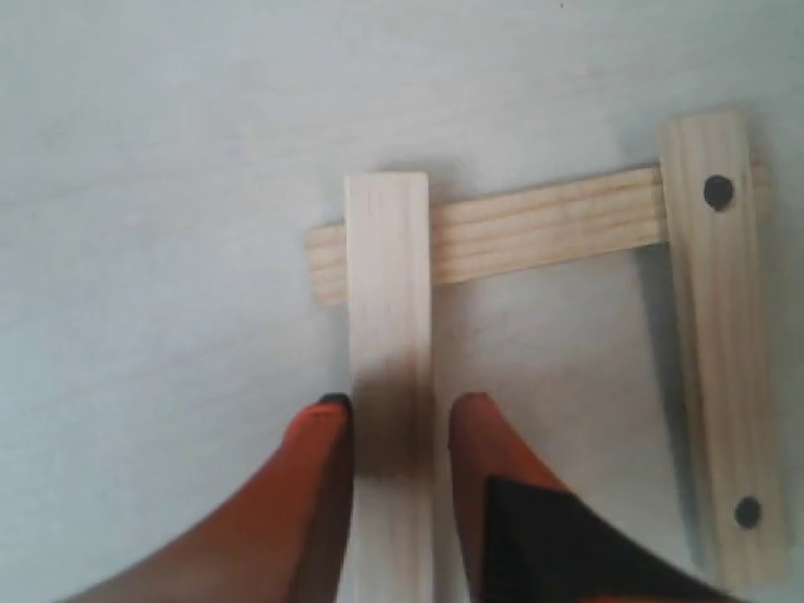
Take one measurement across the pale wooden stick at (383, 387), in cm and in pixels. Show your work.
Actual span ~ 1.5 cm
Edge pixels: (353, 388), (431, 387)
Apparent span = sqrt((431 - 353)**2 + (388 - 387)**2) = 78 px
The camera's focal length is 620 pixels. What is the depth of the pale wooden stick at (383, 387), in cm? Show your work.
Depth = focal length * actual span / apparent span = 620 * 1.5 / 78 = 11.9 cm
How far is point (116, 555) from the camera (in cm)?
12.7
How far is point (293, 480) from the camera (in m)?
0.08
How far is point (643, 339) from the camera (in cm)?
14.4
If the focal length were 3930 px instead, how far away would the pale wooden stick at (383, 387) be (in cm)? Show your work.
Depth = focal length * actual span / apparent span = 3930 * 1.5 / 78 = 75.6 cm
